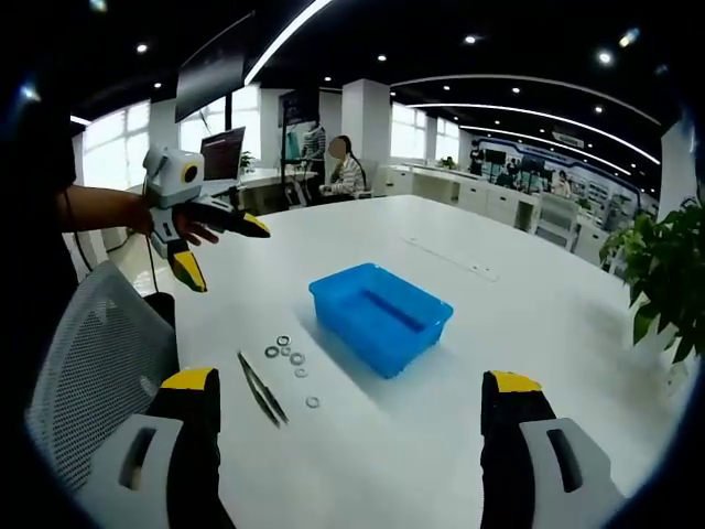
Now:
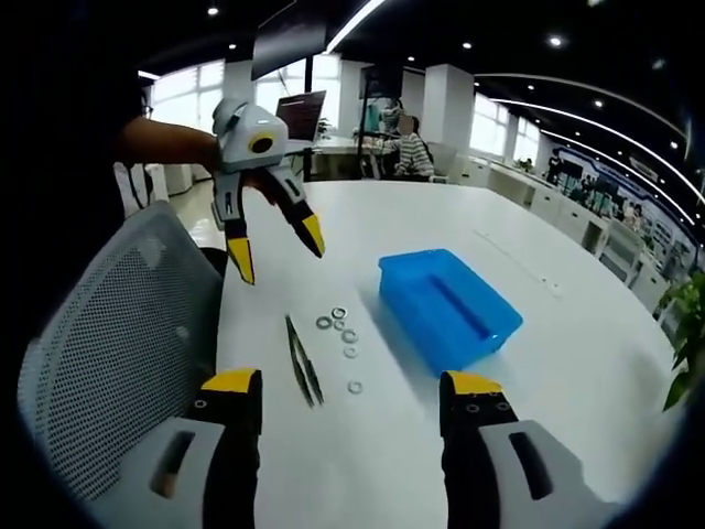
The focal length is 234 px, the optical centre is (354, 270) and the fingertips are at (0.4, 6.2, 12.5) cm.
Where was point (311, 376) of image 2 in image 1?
[272, 400]
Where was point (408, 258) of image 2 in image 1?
[336, 278]
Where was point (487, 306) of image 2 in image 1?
[417, 305]
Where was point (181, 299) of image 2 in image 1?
[140, 352]
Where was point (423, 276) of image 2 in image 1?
[353, 291]
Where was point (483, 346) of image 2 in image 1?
[419, 341]
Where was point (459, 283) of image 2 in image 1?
[388, 290]
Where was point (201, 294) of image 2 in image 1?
[157, 346]
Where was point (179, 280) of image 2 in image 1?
[135, 335]
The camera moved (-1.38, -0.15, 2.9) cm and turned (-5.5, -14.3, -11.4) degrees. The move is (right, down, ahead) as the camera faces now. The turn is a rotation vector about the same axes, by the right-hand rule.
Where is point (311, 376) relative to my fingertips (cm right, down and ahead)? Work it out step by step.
Same point in image 1: (272, 400)
Lens distortion: too large to triangulate
Depth by eye ≈ 21.1 cm
Right of the camera ≈ -4.2 cm
Down from the camera ≈ 10.5 cm
From the fingertips = (right, down, depth) − fingertips = (-4.2, 10.5, 21.1) − (0.4, 6.2, 12.5) = (-4.6, 4.3, 8.6) cm
Between the fingers? no
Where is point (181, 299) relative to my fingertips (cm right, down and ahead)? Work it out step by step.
Same point in image 1: (140, 352)
Lens distortion: too large to triangulate
Depth by eye ≈ 23.1 cm
Right of the camera ≈ -21.5 cm
Down from the camera ≈ 3.6 cm
From the fingertips = (right, down, depth) − fingertips = (-21.5, 3.6, 23.1) − (0.4, 6.2, 12.5) = (-21.9, -2.6, 10.6) cm
Between the fingers? no
